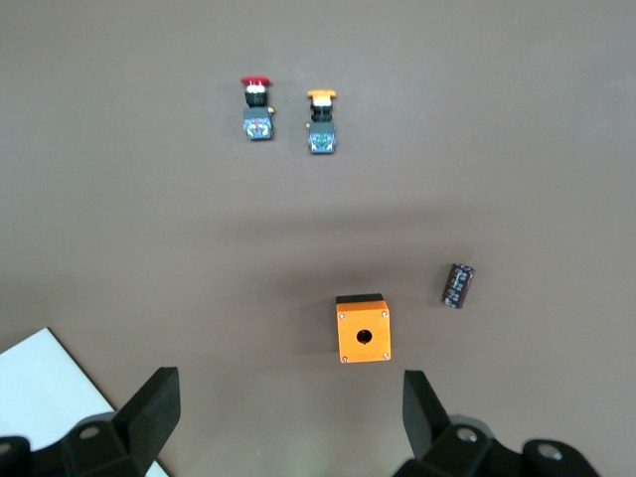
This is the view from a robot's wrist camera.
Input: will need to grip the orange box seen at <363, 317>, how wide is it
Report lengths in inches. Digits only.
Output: 2.8
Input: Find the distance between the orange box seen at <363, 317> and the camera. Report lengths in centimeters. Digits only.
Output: 53.2
